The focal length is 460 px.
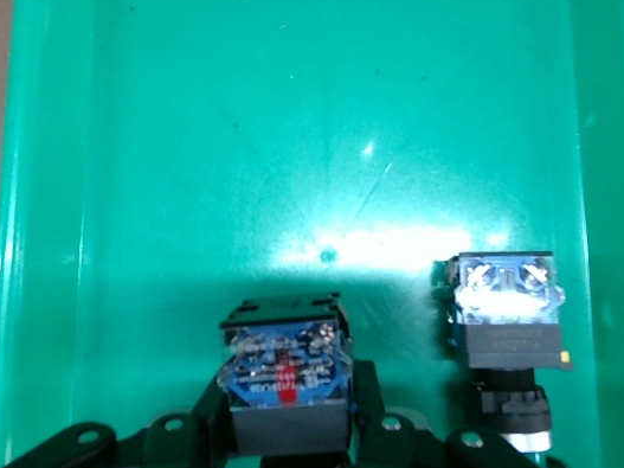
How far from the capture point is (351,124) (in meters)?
0.195

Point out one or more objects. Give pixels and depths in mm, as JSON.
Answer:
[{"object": "green tray", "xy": [56, 234], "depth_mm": 190}]

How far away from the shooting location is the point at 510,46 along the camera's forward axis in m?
0.193

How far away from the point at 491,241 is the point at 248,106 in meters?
0.119

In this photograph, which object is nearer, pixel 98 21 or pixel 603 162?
pixel 603 162

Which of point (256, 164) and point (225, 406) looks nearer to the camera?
point (225, 406)

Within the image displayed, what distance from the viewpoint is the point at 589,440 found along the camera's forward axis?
176mm

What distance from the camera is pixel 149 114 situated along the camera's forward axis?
20.3 cm

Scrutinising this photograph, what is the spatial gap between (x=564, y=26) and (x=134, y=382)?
0.780ft

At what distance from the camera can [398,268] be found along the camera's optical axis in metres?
0.188

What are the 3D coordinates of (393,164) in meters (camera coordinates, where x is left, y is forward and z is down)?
(-0.035, 0.192, -0.030)

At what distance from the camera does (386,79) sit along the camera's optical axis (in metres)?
0.196

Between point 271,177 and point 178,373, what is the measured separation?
0.090 m

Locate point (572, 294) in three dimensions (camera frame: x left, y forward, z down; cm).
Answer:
(-10.6, 18.2, 2.5)

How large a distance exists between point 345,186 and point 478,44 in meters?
0.086

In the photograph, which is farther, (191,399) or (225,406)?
(191,399)

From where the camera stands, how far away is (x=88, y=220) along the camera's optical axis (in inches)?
7.91

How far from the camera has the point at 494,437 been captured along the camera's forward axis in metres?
0.108
